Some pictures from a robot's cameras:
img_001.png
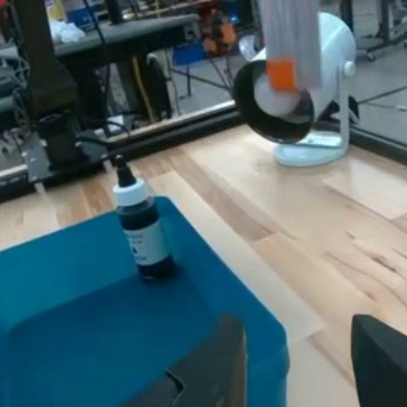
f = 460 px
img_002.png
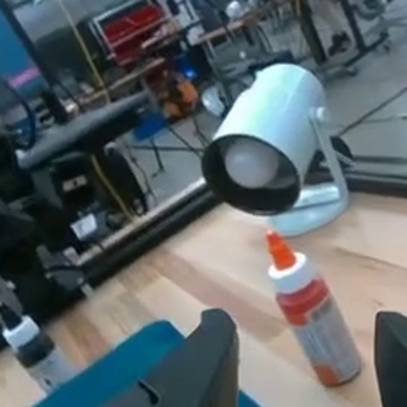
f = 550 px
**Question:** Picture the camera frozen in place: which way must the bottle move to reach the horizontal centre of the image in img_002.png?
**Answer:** left

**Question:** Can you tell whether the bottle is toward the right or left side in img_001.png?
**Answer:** left

